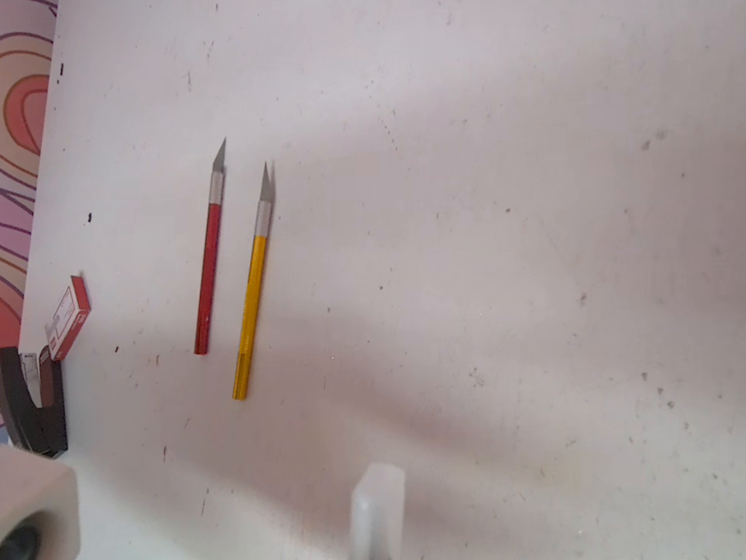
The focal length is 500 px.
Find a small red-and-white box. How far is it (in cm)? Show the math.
Pixel: (72, 308)
Endpoints: (50, 354), (84, 285)
Size in the image = sqrt((84 - 50)^2 + (354 - 285)^2) = 77 px
Physical size ≈ 7.3 cm
Distance = focal length * physical size / size in the image = 500 * 7.3 / 77 = 47.4 cm
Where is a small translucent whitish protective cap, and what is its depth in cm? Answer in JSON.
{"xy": [374, 556], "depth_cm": 8.4}
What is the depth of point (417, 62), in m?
0.249
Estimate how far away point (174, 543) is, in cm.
34.0
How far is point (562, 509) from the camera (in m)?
0.188
